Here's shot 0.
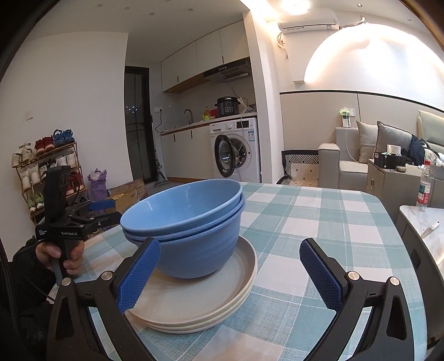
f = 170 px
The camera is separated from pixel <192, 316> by 0.15 m.
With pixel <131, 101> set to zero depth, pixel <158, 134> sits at 0.53 m.
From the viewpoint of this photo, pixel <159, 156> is 2.74 m away.
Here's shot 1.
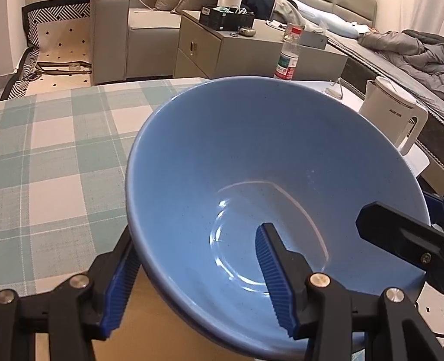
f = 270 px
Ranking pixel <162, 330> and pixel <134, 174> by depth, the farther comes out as pixel <162, 330>.
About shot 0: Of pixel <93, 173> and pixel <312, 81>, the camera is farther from pixel <312, 81>.
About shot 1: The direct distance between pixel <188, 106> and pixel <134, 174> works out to 0.06 m.
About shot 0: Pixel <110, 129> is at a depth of 1.45 m.
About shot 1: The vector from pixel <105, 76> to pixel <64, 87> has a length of 0.26 m.
